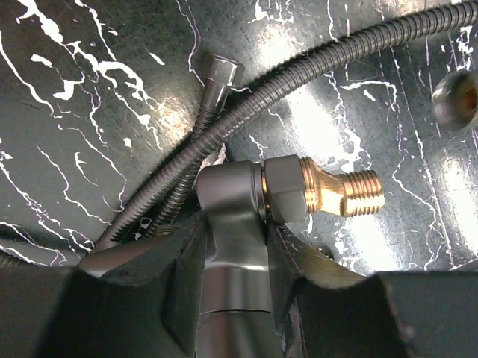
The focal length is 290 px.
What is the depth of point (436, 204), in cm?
24.0
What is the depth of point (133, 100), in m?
0.188
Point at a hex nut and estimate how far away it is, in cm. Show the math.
Position in the image: (282, 171)
Opposite edges: (281, 157), (290, 221)
Span in the image = √((290 − 281)² + (221 − 157)²) = 65 px
Physical span ≈ 2.7 cm
Distance = focal length × physical span / span in the image = 290 × 2.7 / 65 = 12.0 cm
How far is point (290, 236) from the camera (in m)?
0.110
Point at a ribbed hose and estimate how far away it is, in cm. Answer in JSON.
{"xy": [447, 18], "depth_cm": 17.3}
